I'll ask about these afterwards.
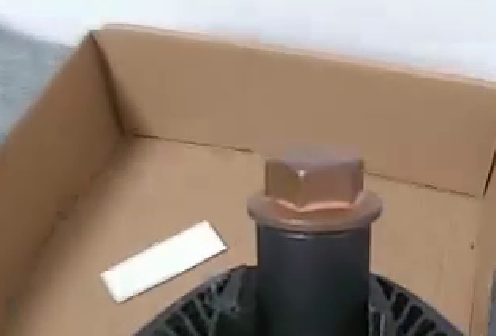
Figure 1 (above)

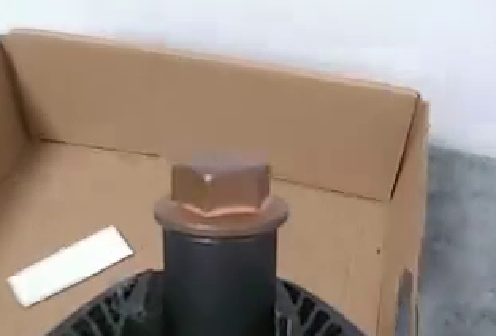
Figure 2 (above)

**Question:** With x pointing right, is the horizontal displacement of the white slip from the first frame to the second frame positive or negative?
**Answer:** negative

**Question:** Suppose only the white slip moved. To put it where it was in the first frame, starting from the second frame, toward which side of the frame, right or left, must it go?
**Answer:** right

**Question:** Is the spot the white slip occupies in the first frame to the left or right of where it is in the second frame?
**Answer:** right

